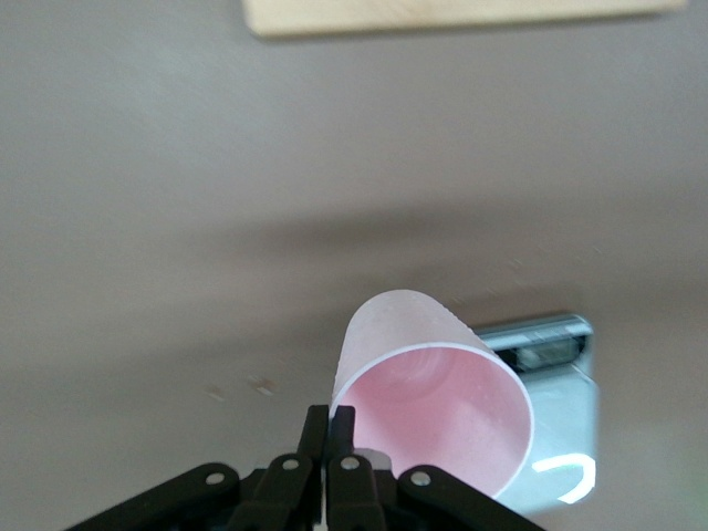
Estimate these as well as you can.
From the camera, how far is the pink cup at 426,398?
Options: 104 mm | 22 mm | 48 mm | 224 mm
224 mm
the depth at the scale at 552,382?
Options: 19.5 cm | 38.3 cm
38.3 cm
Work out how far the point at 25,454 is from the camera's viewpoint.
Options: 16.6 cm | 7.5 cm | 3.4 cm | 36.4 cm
36.4 cm
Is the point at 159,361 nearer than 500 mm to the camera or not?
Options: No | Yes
Yes
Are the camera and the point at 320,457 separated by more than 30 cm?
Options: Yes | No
No
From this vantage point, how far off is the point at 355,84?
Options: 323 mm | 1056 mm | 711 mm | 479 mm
323 mm
